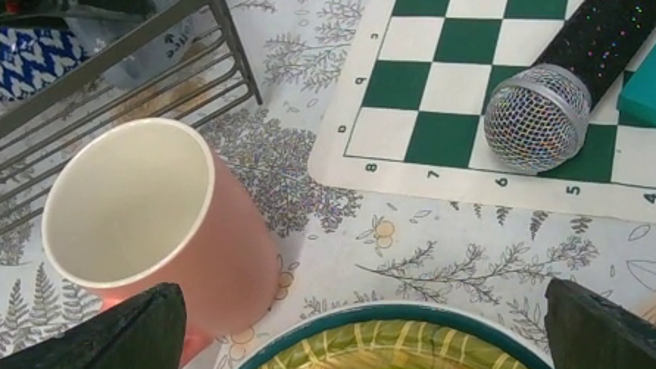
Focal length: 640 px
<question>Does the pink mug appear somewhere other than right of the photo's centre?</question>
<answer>Yes.</answer>
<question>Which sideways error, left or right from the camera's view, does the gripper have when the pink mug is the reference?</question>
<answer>Right.</answer>
